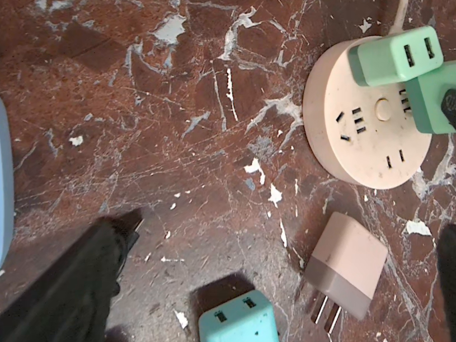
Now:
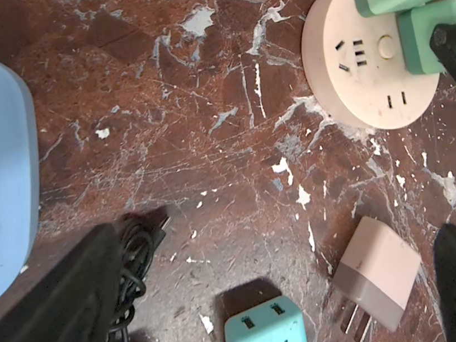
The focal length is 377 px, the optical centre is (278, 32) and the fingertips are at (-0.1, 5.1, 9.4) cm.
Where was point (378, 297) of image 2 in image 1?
[346, 288]
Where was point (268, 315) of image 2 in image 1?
[240, 309]
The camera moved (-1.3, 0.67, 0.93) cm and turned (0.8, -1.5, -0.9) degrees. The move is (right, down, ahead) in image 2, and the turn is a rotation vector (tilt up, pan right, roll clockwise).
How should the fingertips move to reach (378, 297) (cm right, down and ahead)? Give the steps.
Match in image 1: (346, 288)
Lens distortion: small
Without the rotation = (346, 288) rotated by (-0.8, 1.5, 0.9) degrees = (353, 298)
Parallax in x = 353 - 378 = -25 px
Pixels from centre = 353 - 278 = 75 px
Depth = (focal length * move right - pixels from centre * move ahead) / parallax = (377 * (-1.3) - 75 * 0.93) / (-25) = (-490.1 - 69.75) / (-25) = -559.85 / (-25) = 22.4 cm
Right of the camera: about 5.9 cm
Down from the camera: about 14.7 cm
Offset = (right, down, depth) - fingertips = (5.9, 14.7, 22.4) - (-0.1, 5.1, 9.4) = (6.0, 9.6, 13.0) cm
Between the fingers? no
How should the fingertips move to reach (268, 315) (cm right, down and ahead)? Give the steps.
Match in image 1: (240, 309)
Lens distortion: small
Without the rotation = (240, 309) rotated by (-0.8, 1.5, 0.9) degrees = (245, 316)
Parallax in x = 245 - 268 = -23 px
Pixels from centre = 245 - 278 = -33 px
Depth = (focal length * move right - pixels from centre * move ahead) / parallax = (377 * (-1.3) - (-33) * 0.93) / (-23) = (-490.1 - (-30.69)) / (-23) = -459.41 / (-23) = 20.0 cm
Right of the camera: about -0.5 cm
Down from the camera: about 14.0 cm
Offset = (right, down, depth) - fingertips = (-0.5, 14.0, 20.0) - (-0.1, 5.1, 9.4) = (-0.4, 8.9, 10.6) cm
Between the fingers? no
